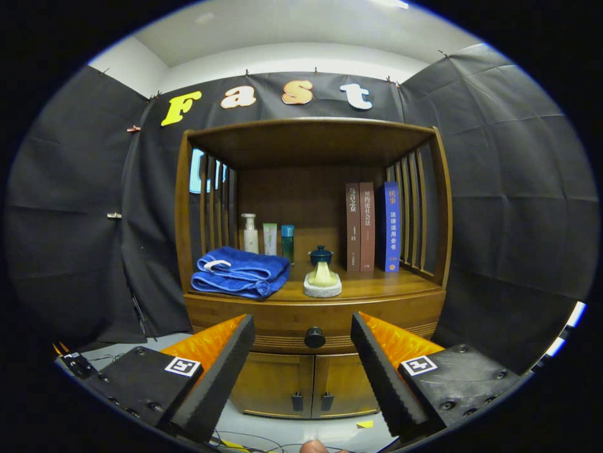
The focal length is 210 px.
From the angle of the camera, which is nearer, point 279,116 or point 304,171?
point 304,171

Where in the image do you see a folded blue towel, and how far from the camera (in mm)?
(239, 272), 384 mm

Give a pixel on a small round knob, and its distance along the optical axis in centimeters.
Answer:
(315, 338), 29.8 centimeters

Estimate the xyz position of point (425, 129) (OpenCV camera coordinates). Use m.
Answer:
(0.262, -0.242, 0.334)

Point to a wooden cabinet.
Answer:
(312, 264)

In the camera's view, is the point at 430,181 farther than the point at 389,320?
Yes

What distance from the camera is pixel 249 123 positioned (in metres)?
0.354

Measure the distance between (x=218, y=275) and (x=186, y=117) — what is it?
4.209 feet

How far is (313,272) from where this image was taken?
0.420m

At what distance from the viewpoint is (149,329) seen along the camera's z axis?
924 millimetres

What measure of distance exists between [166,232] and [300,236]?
0.842 m

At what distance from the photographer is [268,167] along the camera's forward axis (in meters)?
0.676

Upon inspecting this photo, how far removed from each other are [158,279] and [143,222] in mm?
422

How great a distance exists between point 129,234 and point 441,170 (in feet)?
4.907

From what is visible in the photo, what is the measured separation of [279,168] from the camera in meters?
0.692

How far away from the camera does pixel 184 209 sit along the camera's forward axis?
14.70 inches

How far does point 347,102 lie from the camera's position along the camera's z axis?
1040 mm

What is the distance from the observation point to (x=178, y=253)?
35.2 centimetres

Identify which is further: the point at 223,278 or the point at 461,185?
the point at 461,185

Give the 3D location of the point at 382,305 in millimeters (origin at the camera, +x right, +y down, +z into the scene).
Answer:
(148, 164, 330)
